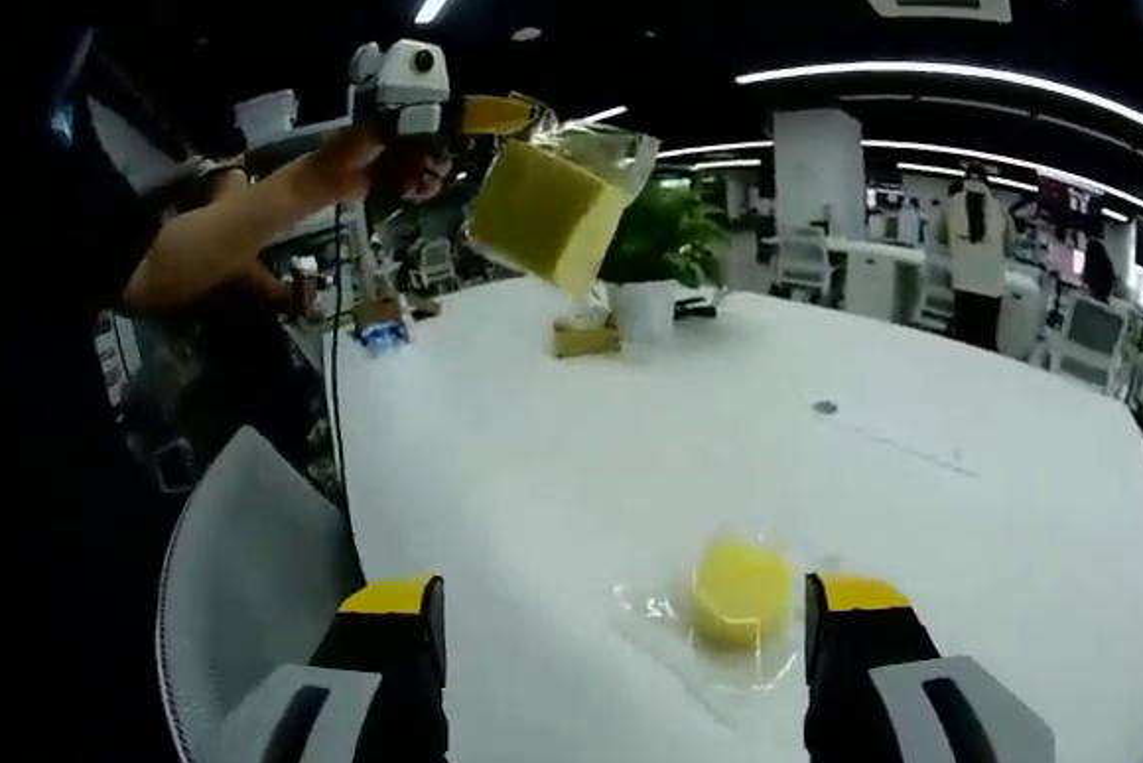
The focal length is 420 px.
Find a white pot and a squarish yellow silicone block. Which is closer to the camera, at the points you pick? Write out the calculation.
White pot: at (643, 306), depth ≈ 82.1 cm
Squarish yellow silicone block: at (546, 211), depth ≈ 22.5 cm
Comparison: 22.5 < 82.1
Closer: squarish yellow silicone block
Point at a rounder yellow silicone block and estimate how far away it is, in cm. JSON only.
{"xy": [743, 582], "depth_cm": 26.4}
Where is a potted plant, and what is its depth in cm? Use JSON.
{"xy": [669, 241], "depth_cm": 76.3}
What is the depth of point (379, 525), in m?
0.391
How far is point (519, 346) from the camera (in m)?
0.919
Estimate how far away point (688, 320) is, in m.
1.003
